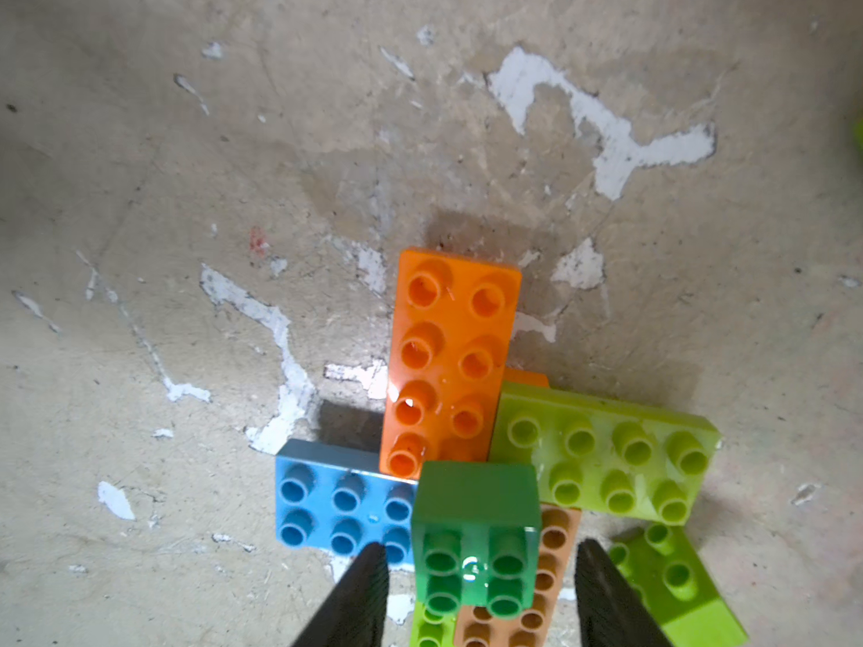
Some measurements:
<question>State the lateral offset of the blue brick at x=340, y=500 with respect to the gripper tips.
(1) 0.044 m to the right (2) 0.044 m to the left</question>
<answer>2</answer>
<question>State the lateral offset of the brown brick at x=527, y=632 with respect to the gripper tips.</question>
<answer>0.016 m to the right</answer>
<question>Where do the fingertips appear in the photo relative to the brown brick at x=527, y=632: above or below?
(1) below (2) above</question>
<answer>2</answer>
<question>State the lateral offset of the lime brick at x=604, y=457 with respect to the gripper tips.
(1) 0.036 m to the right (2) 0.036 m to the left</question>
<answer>1</answer>
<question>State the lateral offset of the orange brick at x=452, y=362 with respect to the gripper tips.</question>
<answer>0.008 m to the left</answer>
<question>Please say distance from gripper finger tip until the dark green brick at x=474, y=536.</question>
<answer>0.006 m</answer>
